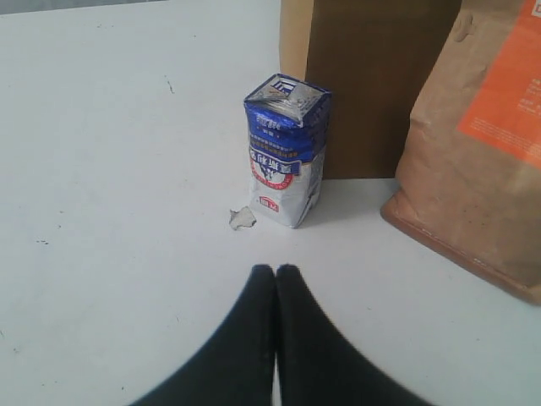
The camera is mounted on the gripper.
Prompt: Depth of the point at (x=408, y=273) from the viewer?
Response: 11 in

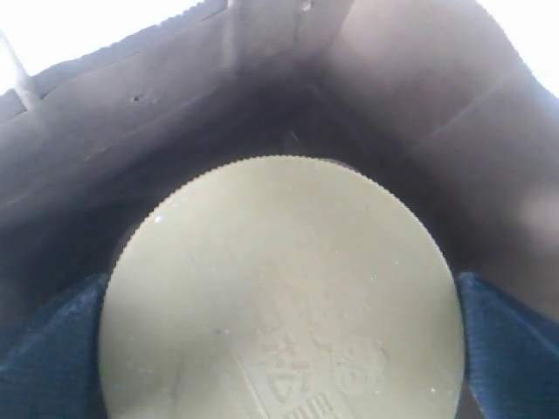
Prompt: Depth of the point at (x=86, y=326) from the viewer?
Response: 4 in

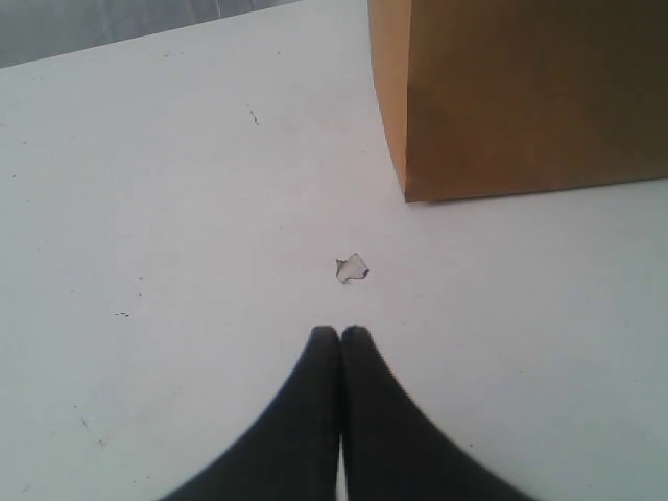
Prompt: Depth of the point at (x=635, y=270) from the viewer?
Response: 12 in

